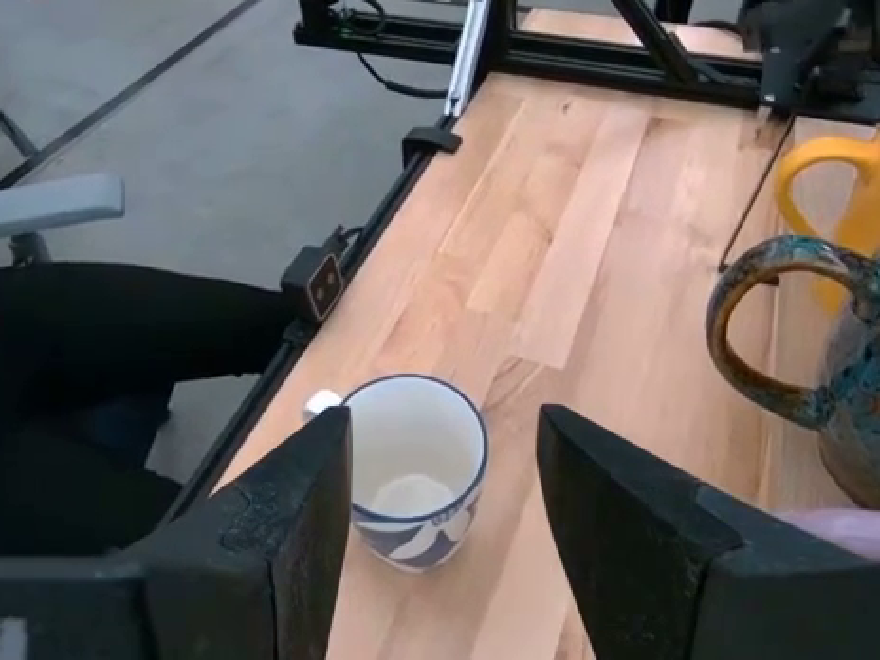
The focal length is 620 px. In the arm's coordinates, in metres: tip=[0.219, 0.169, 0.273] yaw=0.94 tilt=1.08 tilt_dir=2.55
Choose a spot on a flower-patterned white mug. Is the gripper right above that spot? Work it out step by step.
Flower-patterned white mug: pixel (418, 421)
Going straight down, the gripper lands: below the picture
Offset right in the picture ≈ -0.013 m
Offset up in the picture ≈ 0.121 m
Picture right, in the arm's axes = (cos(yaw), sin(yaw)) = (cos(0.94), sin(0.94)) = (0.590, 0.808)
Picture up, in the arm's axes = (-sin(yaw), cos(yaw)) = (-0.808, 0.590)
Move = offset right · picture right + offset up · picture up = -0.013 · (0.590, 0.808) + 0.121 · (-0.808, 0.590) = (-0.105, 0.061) m
Goal = tip + move = (0.219, 0.169) + (-0.105, 0.061) = (0.114, 0.230) m
Length of the move = √((-0.105)² + 0.061²) = 0.121 m
Lined up (within 0.02 m)? 0.121 ≥ 0.02, so no
